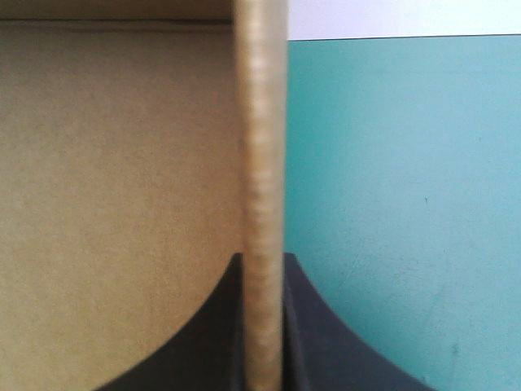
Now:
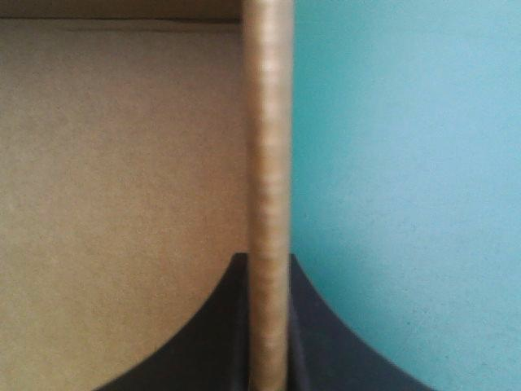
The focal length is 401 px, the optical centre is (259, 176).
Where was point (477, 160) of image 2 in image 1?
[382, 157]
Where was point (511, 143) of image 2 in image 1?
[404, 144]
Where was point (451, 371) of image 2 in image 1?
[371, 301]
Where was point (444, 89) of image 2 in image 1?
[359, 111]
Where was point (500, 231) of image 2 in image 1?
[398, 204]
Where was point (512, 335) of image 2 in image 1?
[409, 272]
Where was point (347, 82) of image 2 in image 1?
[294, 113]
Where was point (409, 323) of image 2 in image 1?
[342, 273]
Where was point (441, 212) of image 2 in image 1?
[360, 195]
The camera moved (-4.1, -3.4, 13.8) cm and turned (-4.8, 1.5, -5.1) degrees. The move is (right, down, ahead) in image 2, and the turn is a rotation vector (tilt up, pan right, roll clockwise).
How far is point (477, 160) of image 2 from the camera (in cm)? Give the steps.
Same point in image 1: (382, 157)
Lens distortion: small
With the camera's turn undone = (382, 157) rotated by (4.8, -1.5, 5.1) degrees = (374, 134)
Disparity in x = 374 - 477 = -103 px
Pixels from centre = 374 - 259 = 115 px
Depth = (focal length × move right - pixels from centre × move ahead) / disparity = (401 × (-4.1) - 115 × 13.8) / (-103) = (-1644.1 - 1587) / (-103) = -3231.1 / (-103) = 31.4 cm
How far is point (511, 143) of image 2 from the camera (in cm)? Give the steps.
Same point in image 1: (404, 144)
Lens distortion: small
With the camera's turn undone = (404, 144) rotated by (4.8, -1.5, 5.1) degrees = (397, 123)
Disparity in x = 397 - 511 = -114 px
Pixels from centre = 397 - 259 = 138 px
Depth = (focal length × move right - pixels from centre × move ahead) / disparity = (401 × (-4.1) - 138 × 13.8) / (-114) = (-1644.1 - 1904.4) / (-114) = -3548.5 / (-114) = 31.1 cm
